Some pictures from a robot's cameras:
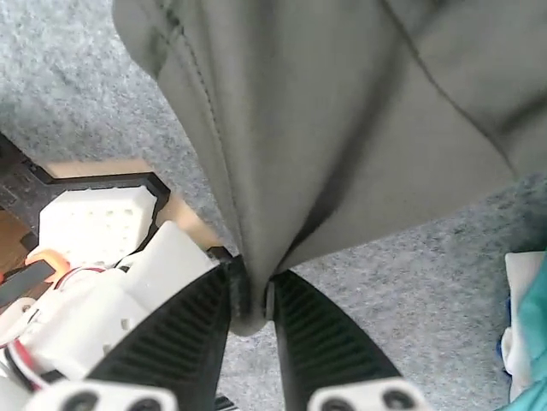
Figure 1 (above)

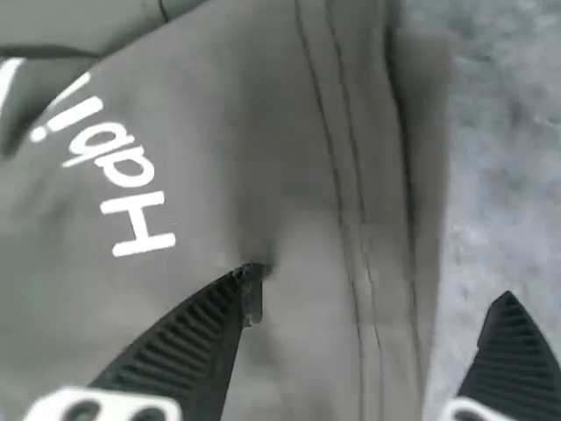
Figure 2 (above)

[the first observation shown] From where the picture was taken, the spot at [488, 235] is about 17.9 centimetres away.
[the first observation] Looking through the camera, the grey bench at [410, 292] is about 20.4 centimetres away.
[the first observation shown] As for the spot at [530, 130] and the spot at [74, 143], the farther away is the spot at [74, 143].
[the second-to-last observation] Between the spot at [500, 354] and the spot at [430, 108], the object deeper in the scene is the spot at [500, 354].
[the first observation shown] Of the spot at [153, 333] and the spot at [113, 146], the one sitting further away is the spot at [113, 146].
